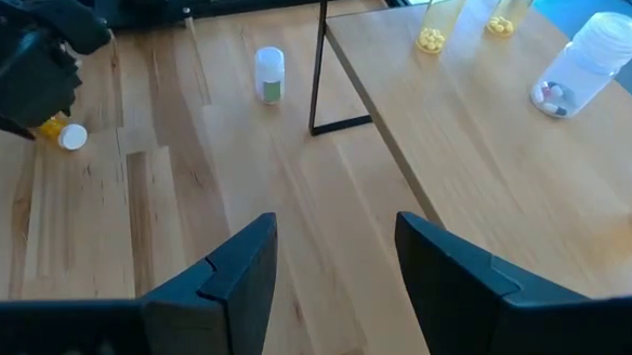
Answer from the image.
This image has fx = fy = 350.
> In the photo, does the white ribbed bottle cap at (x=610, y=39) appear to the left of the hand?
No
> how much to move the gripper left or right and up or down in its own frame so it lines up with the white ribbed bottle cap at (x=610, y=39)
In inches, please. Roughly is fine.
To center the white ribbed bottle cap at (x=610, y=39) on the tool axis, the gripper moves 6 in to the right and 2 in up.
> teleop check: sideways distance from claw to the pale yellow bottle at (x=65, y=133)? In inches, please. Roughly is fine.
Seen from the wrist camera, the pale yellow bottle at (x=65, y=133) is offset from the fingertips by 10 in to the left.
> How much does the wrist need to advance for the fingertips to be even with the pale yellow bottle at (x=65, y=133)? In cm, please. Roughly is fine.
Along where the gripper points, the separation between its tips and the pale yellow bottle at (x=65, y=133) is 25 cm.
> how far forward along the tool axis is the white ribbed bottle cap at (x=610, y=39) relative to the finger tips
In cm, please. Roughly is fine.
For the fingertips to be even with the white ribbed bottle cap at (x=610, y=39), the arm must advance 12 cm.
